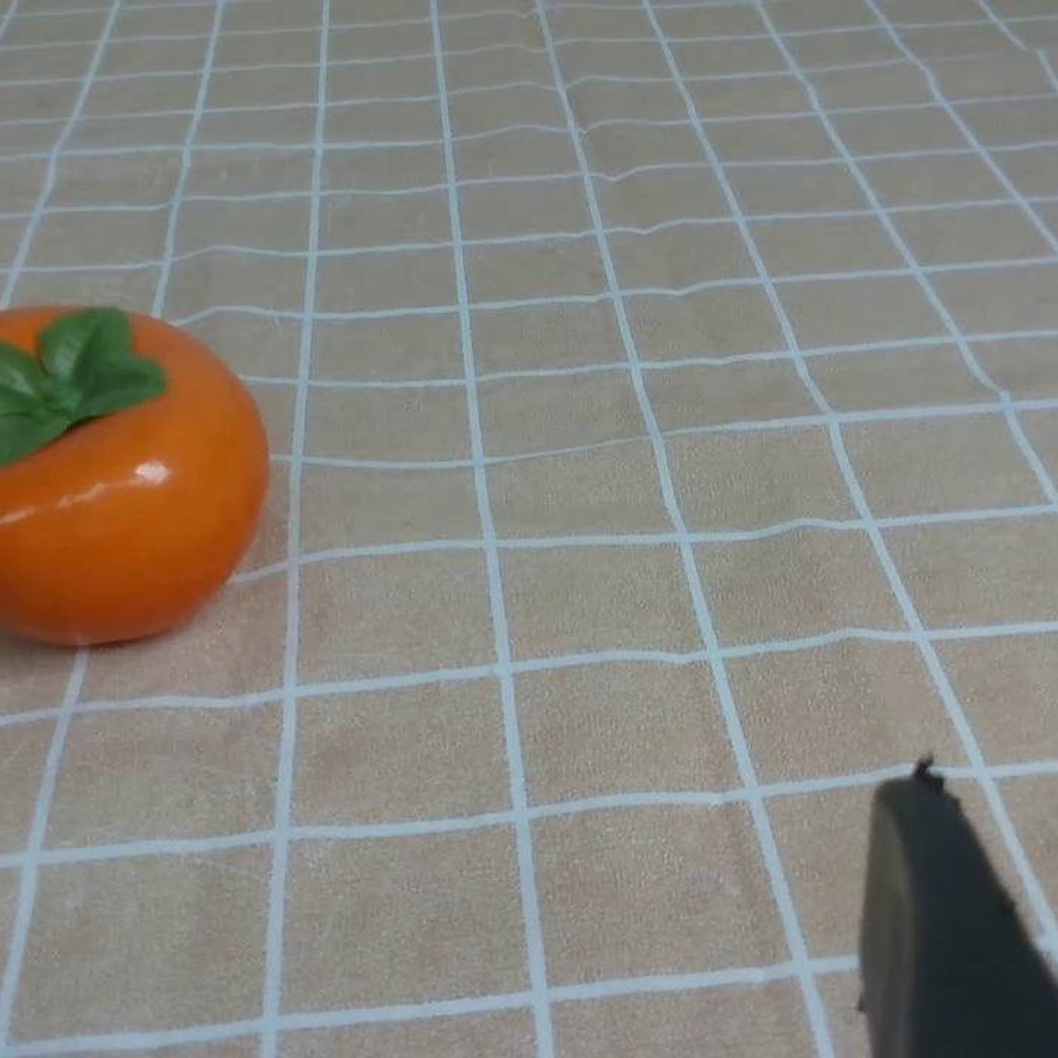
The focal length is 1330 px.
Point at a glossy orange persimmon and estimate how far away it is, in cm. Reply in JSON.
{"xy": [65, 469], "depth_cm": 27.7}
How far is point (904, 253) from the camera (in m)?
0.425
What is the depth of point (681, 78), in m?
0.527
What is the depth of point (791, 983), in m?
0.242
